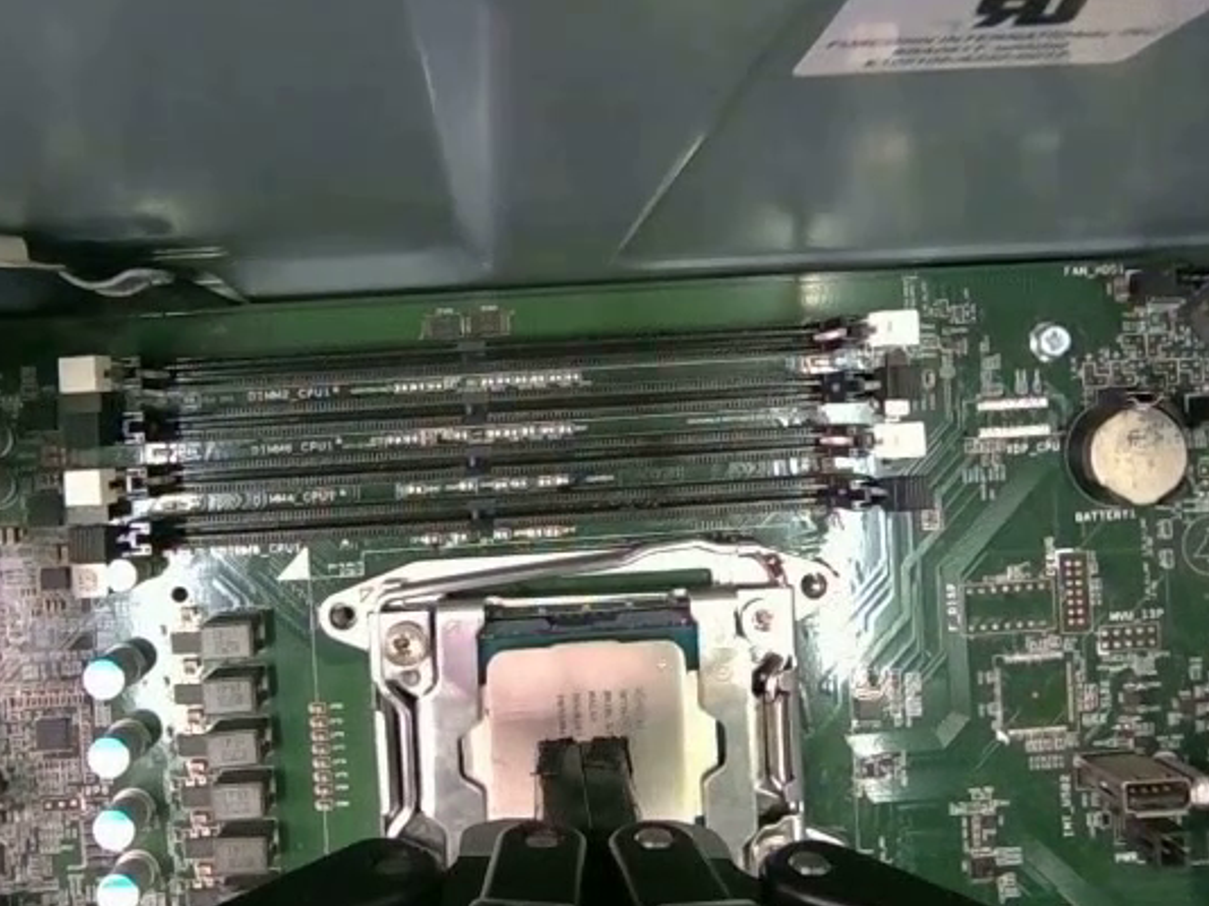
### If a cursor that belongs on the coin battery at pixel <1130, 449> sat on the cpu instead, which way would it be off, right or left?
left

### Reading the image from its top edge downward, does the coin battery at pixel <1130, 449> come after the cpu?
no

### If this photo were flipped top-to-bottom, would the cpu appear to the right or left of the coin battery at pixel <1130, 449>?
left

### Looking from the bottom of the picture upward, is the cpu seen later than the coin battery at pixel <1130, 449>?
no

